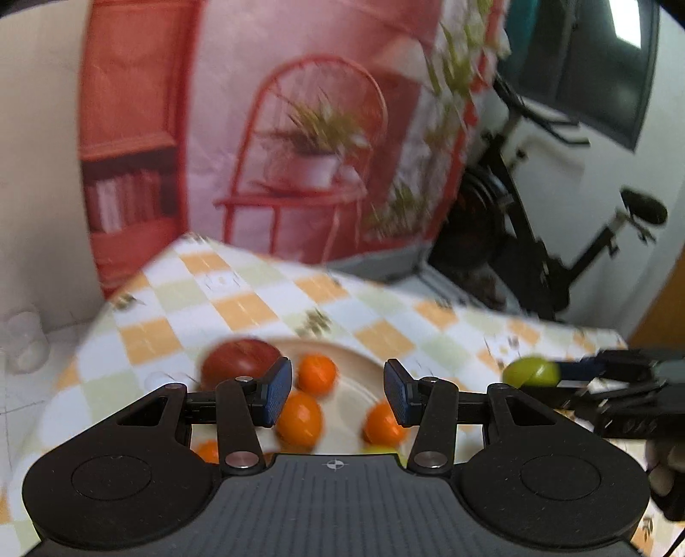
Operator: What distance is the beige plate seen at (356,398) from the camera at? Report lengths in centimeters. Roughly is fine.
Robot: 27 centimeters.
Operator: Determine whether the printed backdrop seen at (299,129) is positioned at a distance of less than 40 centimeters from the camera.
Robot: No.
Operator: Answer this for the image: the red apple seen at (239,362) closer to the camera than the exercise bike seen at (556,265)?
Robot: Yes.
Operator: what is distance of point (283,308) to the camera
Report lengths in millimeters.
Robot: 364 millimeters.
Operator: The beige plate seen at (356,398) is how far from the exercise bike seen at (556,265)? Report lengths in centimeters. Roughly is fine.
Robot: 106 centimeters.
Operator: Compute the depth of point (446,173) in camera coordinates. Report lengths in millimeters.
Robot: 1110 millimeters.
